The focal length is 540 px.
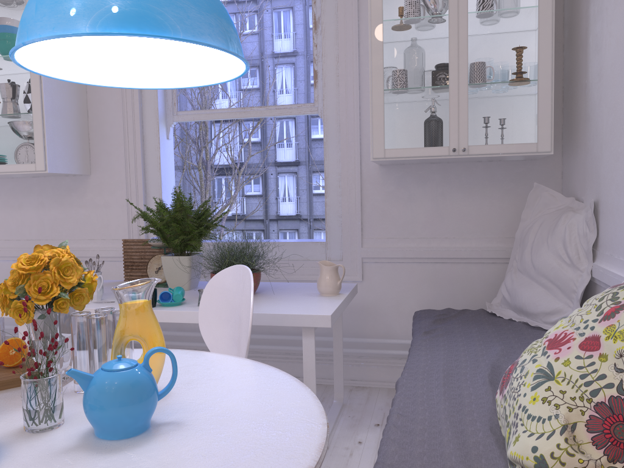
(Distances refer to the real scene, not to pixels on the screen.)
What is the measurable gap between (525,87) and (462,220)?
775 mm

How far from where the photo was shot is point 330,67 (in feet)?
9.98

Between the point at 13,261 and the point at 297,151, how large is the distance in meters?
3.64

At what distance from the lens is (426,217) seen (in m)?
2.95

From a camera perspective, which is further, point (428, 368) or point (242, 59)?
point (428, 368)

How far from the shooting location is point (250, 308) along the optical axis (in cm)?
171

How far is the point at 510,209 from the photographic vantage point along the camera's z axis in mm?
2853

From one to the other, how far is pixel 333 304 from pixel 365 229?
87 centimetres

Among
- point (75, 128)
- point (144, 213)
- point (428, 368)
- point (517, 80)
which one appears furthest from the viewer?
point (75, 128)

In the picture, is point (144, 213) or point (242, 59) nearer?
point (242, 59)

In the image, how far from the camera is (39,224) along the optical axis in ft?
11.5

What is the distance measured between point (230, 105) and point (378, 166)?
1014 mm

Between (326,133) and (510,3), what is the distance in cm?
113

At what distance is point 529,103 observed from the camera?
2.43 m

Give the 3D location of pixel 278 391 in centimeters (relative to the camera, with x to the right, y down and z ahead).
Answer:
(-8, 36, 124)

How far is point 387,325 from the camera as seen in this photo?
3043 mm

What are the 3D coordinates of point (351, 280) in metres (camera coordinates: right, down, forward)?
(0.23, 0.26, 3.05)

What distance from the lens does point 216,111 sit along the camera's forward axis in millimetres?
3317

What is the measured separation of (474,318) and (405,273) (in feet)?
1.82

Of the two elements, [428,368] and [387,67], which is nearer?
[428,368]

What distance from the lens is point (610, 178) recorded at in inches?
80.0

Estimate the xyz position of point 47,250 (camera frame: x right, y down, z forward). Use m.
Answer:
(-0.65, 0.04, 1.33)

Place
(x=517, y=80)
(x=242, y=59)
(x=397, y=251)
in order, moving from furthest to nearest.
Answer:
(x=397, y=251) > (x=517, y=80) > (x=242, y=59)
